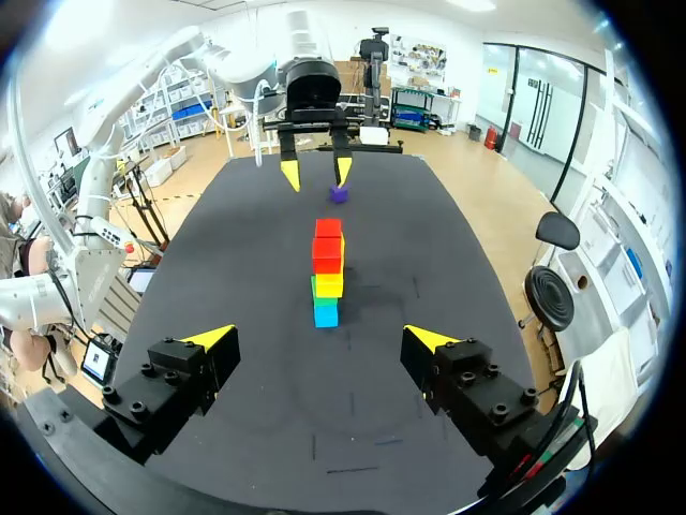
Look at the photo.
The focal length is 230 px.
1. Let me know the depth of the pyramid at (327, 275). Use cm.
From the viewpoint of this photo, the pyramid at (327, 275) is 25.1 centimetres away.
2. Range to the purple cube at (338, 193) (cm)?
The purple cube at (338, 193) is at a depth of 48.6 centimetres.
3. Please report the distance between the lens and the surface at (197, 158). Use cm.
From the viewpoint of this photo, the surface at (197, 158) is 271.4 centimetres away.
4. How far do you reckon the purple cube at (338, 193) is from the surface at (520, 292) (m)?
As the crow flies, the purple cube at (338, 193) to the surface at (520, 292) is 1.554 metres.
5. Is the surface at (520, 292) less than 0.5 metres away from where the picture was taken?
No.
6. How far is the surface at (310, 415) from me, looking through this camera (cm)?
The surface at (310, 415) has a depth from the camera of 21.5 centimetres.
